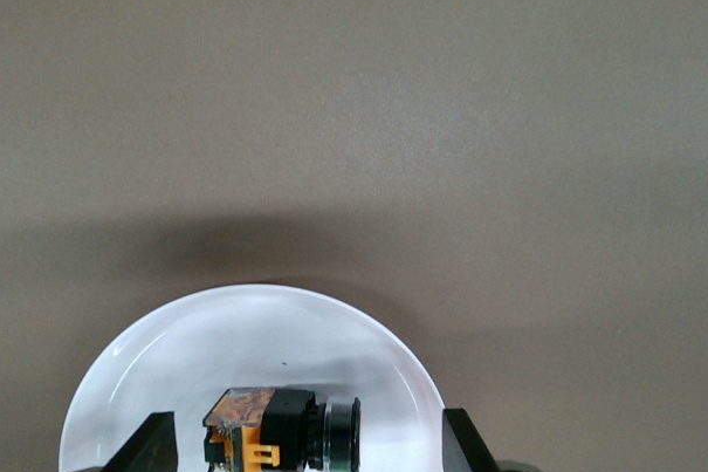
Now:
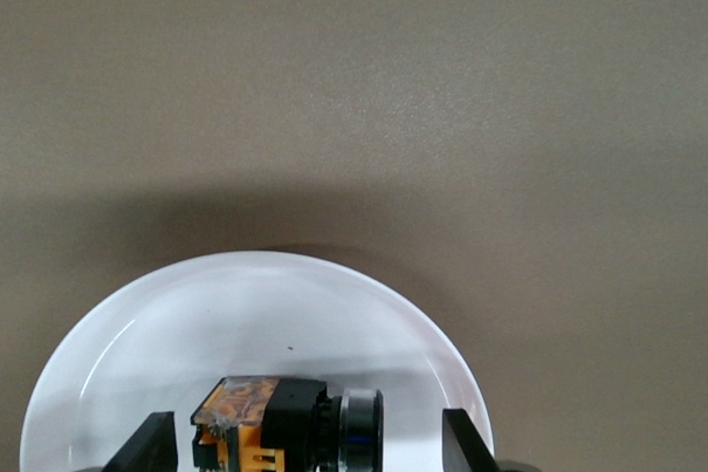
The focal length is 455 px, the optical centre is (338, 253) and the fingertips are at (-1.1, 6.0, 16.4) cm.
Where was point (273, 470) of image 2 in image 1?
[270, 463]
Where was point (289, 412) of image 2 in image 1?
[283, 416]
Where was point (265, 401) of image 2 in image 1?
[263, 407]
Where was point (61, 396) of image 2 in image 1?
[94, 404]
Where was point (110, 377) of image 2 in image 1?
[133, 389]
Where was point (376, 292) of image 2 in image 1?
[356, 317]
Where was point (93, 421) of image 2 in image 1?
[119, 425]
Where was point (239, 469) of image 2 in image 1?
[242, 462]
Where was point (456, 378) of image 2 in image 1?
[423, 388]
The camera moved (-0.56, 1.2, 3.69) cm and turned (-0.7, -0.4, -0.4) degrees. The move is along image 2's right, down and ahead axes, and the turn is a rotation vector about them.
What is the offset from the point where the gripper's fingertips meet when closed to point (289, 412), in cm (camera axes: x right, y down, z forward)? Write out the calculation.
In image 1: (283, 416)
Lens distortion: small
Without the rotation = (283, 416) rotated by (0.7, 0.4, 0.4) degrees = (285, 409)
Parallax in x = 285 - 289 = -4 px, too small to triangulate
Estimated depth ≈ 16.0 cm
Right of the camera = (x - centre x) · depth / focal length = (289 - 338) · 16.0 / 455 = -1.7 cm
Down from the camera = (y - centre y) · depth / focal length = (412 - 253) · 16.0 / 455 = 5.6 cm
Offset = (right, down, depth) - fingertips = (-1.7, 5.6, 16.0) - (-1.1, 6.0, 16.4) = (-0.6, -0.4, -0.4) cm
Between the fingers? yes
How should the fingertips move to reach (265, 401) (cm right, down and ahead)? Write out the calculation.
In image 1: (263, 407)
Lens distortion: small
Without the rotation = (263, 407) rotated by (0.7, 0.4, 0.4) degrees = (266, 400)
Parallax in x = 266 - 265 = 1 px, too small to triangulate
Estimated depth ≈ 16.7 cm
Right of the camera = (x - centre x) · depth / focal length = (265 - 338) · 16.7 / 455 = -2.7 cm
Down from the camera = (y - centre y) · depth / focal length = (401 - 253) · 16.7 / 455 = 5.4 cm
Offset = (right, down, depth) - fingertips = (-2.7, 5.4, 16.7) - (-1.1, 6.0, 16.4) = (-1.6, -0.6, 0.3) cm
Between the fingers? yes
